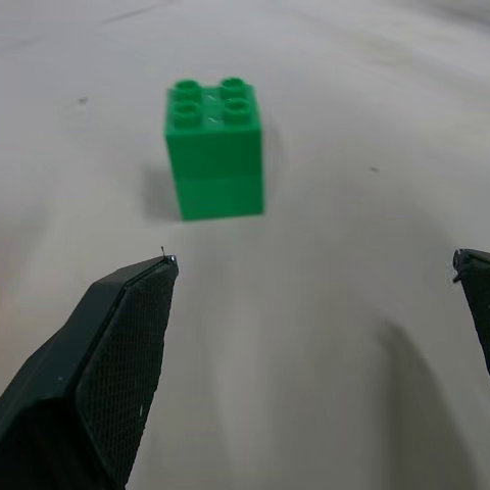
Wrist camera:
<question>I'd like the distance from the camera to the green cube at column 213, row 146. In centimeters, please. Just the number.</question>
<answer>12.7</answer>
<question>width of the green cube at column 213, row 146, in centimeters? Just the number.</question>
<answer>3.0</answer>
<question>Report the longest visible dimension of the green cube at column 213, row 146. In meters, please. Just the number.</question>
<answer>0.046</answer>
